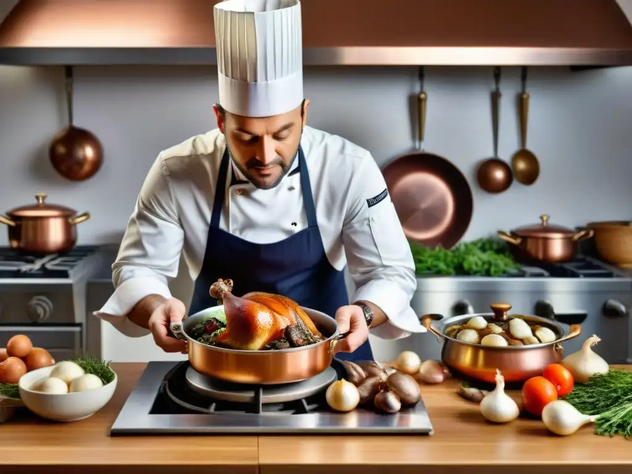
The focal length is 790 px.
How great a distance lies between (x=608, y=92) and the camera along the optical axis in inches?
132

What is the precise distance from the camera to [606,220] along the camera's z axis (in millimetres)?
3420

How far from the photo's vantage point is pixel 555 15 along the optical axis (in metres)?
2.79

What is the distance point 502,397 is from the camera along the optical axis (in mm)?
1459

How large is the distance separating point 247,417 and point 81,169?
2.07 meters

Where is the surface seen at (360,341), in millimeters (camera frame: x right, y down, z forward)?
(94, 220, 1670)

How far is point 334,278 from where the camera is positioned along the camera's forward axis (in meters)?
2.24

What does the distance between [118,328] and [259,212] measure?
47 centimetres

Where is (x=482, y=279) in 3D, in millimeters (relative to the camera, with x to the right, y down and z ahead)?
(612, 157, 2914)

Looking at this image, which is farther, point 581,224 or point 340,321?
point 581,224

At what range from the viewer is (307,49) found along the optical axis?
263cm

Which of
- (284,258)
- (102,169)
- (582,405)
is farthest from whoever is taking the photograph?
(102,169)

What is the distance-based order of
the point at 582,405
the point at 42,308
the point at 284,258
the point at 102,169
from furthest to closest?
the point at 102,169, the point at 42,308, the point at 284,258, the point at 582,405

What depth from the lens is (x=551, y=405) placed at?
1.42 m

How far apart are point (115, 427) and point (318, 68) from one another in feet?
7.02

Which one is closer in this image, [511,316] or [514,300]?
[511,316]

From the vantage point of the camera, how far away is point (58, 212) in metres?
2.96

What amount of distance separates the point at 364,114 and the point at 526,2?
826 millimetres

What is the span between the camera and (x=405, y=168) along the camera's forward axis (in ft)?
10.9

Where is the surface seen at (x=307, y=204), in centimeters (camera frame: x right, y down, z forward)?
(-2, -9, 213)

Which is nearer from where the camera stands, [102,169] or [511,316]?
[511,316]

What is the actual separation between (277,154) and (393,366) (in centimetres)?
54

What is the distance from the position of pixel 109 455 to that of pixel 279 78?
0.90 meters
